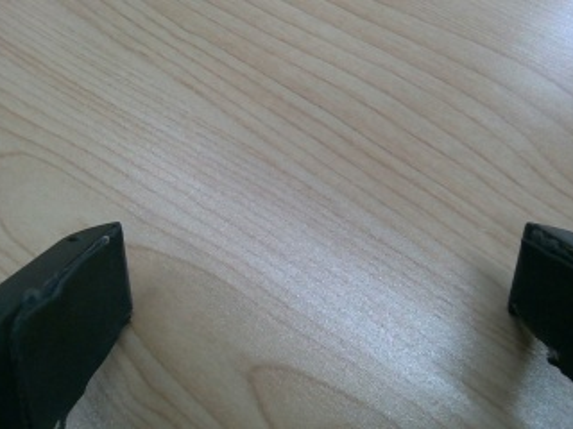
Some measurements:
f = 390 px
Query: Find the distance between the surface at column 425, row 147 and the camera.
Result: The depth is 120 millimetres.
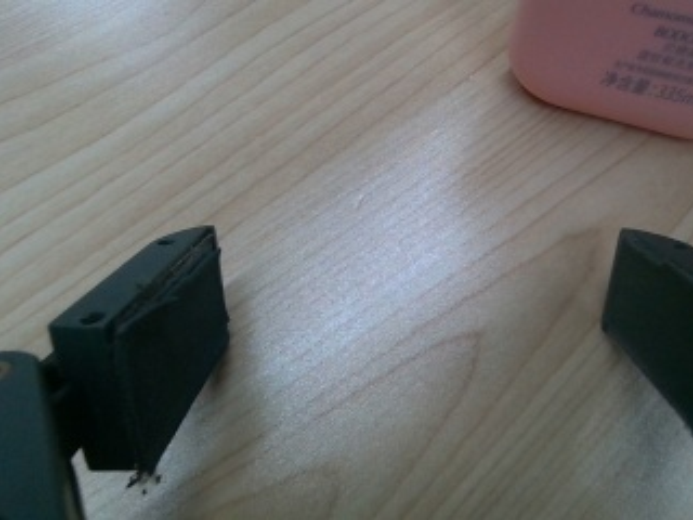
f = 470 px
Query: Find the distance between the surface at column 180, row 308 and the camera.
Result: The depth is 75 millimetres.
